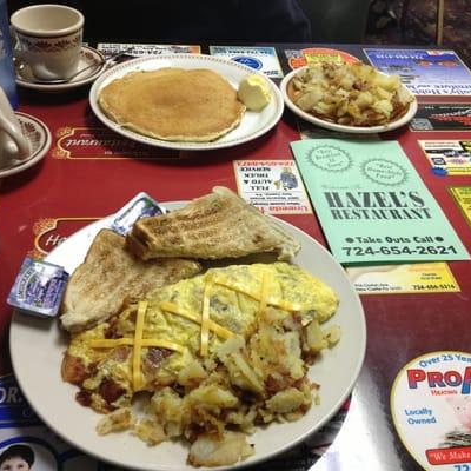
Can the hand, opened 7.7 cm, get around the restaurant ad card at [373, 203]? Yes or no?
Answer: no
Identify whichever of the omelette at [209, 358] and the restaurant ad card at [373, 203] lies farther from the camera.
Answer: restaurant ad card
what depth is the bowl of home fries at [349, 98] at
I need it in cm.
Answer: 96.3
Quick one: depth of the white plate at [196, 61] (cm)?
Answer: 104.8
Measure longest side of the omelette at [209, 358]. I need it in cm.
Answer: 19.8
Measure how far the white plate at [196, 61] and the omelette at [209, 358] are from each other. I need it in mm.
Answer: 493
